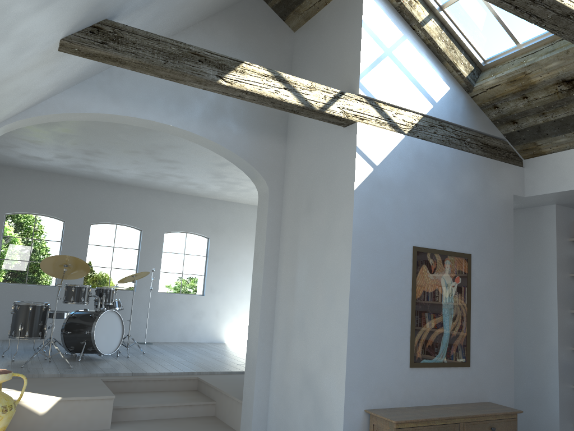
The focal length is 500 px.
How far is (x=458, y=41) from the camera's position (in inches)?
191

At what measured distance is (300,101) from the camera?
13.2 ft

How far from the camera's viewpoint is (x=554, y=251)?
17.9ft

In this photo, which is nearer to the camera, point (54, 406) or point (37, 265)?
point (54, 406)

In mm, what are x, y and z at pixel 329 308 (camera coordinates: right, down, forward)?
(364, 797, 4270)

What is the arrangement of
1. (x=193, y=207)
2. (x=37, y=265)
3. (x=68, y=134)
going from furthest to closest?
(x=193, y=207)
(x=37, y=265)
(x=68, y=134)

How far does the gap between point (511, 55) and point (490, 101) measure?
0.47 metres

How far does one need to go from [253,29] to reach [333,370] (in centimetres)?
357

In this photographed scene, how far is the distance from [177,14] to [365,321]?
306cm

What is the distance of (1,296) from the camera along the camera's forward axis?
840 cm

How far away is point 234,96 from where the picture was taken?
3930mm

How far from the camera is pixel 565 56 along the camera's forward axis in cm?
413

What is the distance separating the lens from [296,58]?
546 centimetres

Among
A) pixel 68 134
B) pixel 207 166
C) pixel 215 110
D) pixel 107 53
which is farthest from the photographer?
pixel 207 166

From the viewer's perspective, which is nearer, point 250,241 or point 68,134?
point 68,134

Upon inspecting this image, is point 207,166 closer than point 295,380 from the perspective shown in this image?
No

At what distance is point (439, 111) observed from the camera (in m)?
4.77

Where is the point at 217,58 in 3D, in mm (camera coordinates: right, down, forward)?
(-516, -1172, 3707)

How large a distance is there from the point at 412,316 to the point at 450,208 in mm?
1119

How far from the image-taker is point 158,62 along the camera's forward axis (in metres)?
3.48

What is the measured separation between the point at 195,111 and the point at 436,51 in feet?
7.89

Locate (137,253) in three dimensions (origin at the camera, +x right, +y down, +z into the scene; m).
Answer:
(-2.90, 0.73, 9.66)

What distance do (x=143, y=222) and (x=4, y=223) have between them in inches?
92.3
